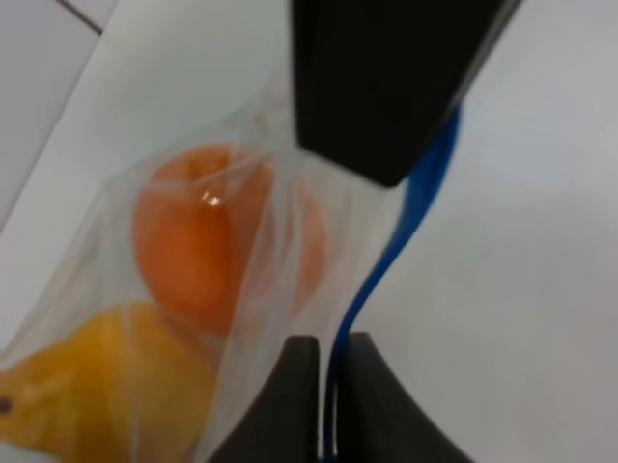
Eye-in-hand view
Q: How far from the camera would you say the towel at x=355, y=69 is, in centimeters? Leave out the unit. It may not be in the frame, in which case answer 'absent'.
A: absent
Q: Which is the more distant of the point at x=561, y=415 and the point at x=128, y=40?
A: point at x=128, y=40
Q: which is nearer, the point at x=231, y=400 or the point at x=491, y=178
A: point at x=491, y=178
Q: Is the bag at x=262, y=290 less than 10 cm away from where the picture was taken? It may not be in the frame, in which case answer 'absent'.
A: no
